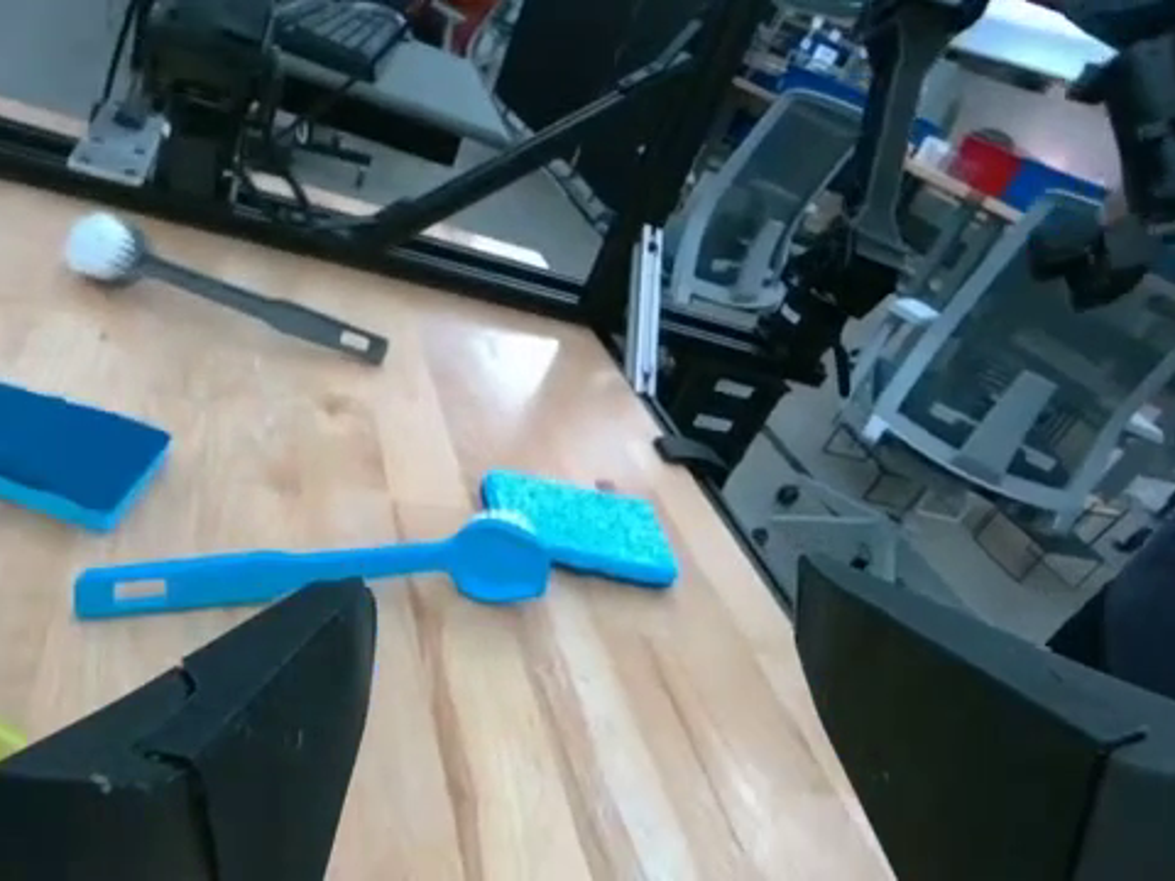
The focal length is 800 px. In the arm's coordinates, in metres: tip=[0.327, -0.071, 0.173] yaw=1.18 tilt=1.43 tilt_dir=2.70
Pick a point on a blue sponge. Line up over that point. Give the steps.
Blue sponge: at (33, 449)
Spot straight below the gripper: below the picture
Error right in the picture ≈ -0.163 m
Error up in the picture ≈ 0.202 m
Picture right, in the arm's axes = (cos(yaw), sin(yaw)) = (cos(1.18), sin(1.18)) = (0.381, 0.925)
Picture up, in the arm's axes = (-sin(yaw), cos(yaw)) = (-0.925, 0.381)
Move = error right * picture right + error up * picture up = -0.163 * (0.381, 0.925) + 0.202 * (-0.925, 0.381) = (-0.249, -0.074) m
Target = tip + move = (0.327, -0.071) + (-0.249, -0.074) = (0.078, -0.145) m
Distance to move = sqrt((-0.249)^2 + (-0.074)^2) = 0.260 m
Already lined up (within 0.02 m)? 0.260 >= 0.02, so no
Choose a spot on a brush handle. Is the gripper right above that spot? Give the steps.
Brush handle: at (292, 319)
Spot straight below the gripper: below the picture
Error right in the picture ≈ -0.101 m
Error up in the picture ≈ 0.397 m
Picture right, in the arm's axes = (cos(yaw), sin(yaw)) = (cos(1.18), sin(1.18)) = (0.381, 0.925)
Picture up, in the arm's axes = (-sin(yaw), cos(yaw)) = (-0.925, 0.381)
Move = error right * picture right + error up * picture up = -0.101 * (0.381, 0.925) + 0.397 * (-0.925, 0.381) = (-0.406, 0.058) m
Target = tip + move = (0.327, -0.071) + (-0.406, 0.058) = (-0.079, -0.013) m
Distance to move = sqrt((-0.406)^2 + 0.058^2) = 0.410 m
Lined up (within 0.02 m)? 0.410 >= 0.02, so no
